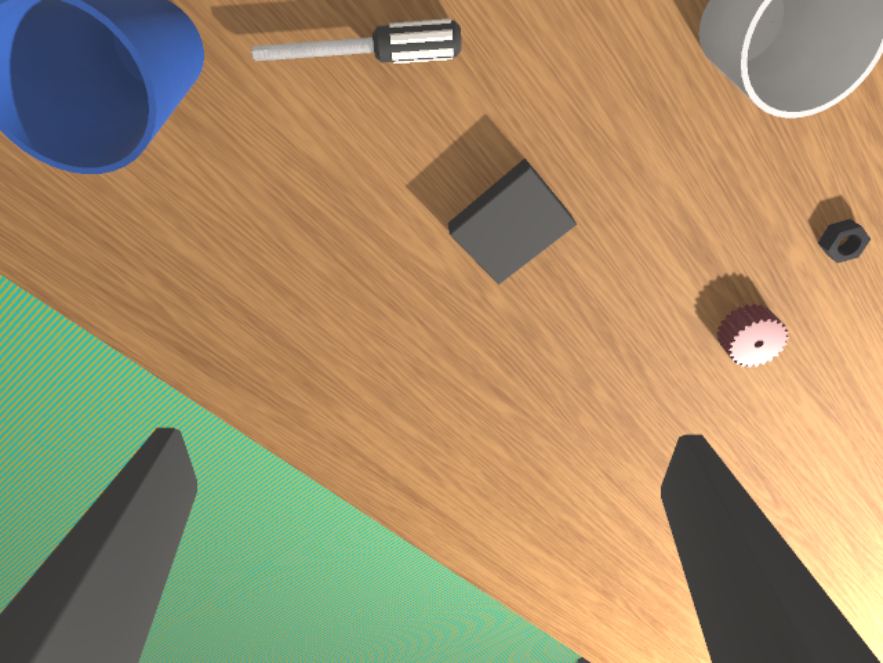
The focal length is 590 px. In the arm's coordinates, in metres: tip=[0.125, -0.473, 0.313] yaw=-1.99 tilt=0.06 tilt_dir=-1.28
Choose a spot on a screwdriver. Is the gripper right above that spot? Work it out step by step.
Screwdriver: at (381, 43)
Going straight down, the gripper lands at: (412, 82)
Error right in the picture ≈ -0.017 m
Error up in the picture ≈ 0.024 m
Picture right, in the arm's axes = (cos(yaw), sin(yaw)) = (cos(-1.99), sin(-1.99)) = (-0.407, -0.913)
Picture up, in the arm's axes = (-sin(yaw), cos(yaw)) = (0.913, -0.407)
Move = error right * picture right + error up * picture up = -0.017 * (-0.407, -0.913) + 0.024 * (0.913, -0.407) = (0.029, 0.006) m
Goal = tip + move = (0.125, -0.473) + (0.029, 0.006) = (0.154, -0.467) m
Length of the move = sqrt(0.029^2 + 0.006^2) = 0.030 m
Lined up (within 0.02 m)? 0.030 >= 0.02, so no
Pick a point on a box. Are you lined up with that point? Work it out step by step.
Box: at (511, 223)
Going straight down, the gripper lands at: (412, 82)
Error right in the picture ≈ 0.064 m
Error up in the picture ≈ -0.083 m
Picture right, in the arm's axes = (cos(yaw), sin(yaw)) = (cos(-1.99), sin(-1.99)) = (-0.407, -0.913)
Picture up, in the arm's axes = (-sin(yaw), cos(yaw)) = (0.913, -0.407)
Move = error right * picture right + error up * picture up = 0.064 * (-0.407, -0.913) + (-0.083) * (0.913, -0.407) = (-0.102, -0.025) m
Goal = tip + move = (0.125, -0.473) + (-0.102, -0.025) = (0.023, -0.498) m
Length of the move = sqrt((-0.102)^2 + (-0.025)^2) = 0.105 m
Lined up (within 0.02 m)? 0.105 >= 0.02, so no
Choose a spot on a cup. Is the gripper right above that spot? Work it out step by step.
Cup: at (93, 78)
Going straight down, the gripper lands at: (412, 82)
Error right in the picture ≈ -0.171 m
Error up in the picture ≈ 0.007 m
Picture right, in the arm's axes = (cos(yaw), sin(yaw)) = (cos(-1.99), sin(-1.99)) = (-0.407, -0.913)
Picture up, in the arm's axes = (-sin(yaw), cos(yaw)) = (0.913, -0.407)
Move = error right * picture right + error up * picture up = -0.171 * (-0.407, -0.913) + 0.007 * (0.913, -0.407) = (0.076, 0.153) m
Goal = tip + move = (0.125, -0.473) + (0.076, 0.153) = (0.201, -0.320) m
Length of the move = sqrt(0.076^2 + 0.153^2) = 0.171 m
Lined up (within 0.02 m)? 0.171 >= 0.02, so no
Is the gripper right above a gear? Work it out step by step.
Gear: at (752, 334)
Going straight down, the gripper lands at: (412, 82)
Error right in the picture ≈ 0.259 m
Error up in the picture ≈ -0.173 m
Picture right, in the arm's axes = (cos(yaw), sin(yaw)) = (cos(-1.99), sin(-1.99)) = (-0.407, -0.913)
Picture up, in the arm's axes = (-sin(yaw), cos(yaw)) = (0.913, -0.407)
Move = error right * picture right + error up * picture up = 0.259 * (-0.407, -0.913) + (-0.173) * (0.913, -0.407) = (-0.263, -0.166) m
Goal = tip + move = (0.125, -0.473) + (-0.263, -0.166) = (-0.138, -0.639) m
Length of the move = sqrt((-0.263)^2 + (-0.166)^2) = 0.311 m
Lined up (within 0.02 m)? 0.311 >= 0.02, so no
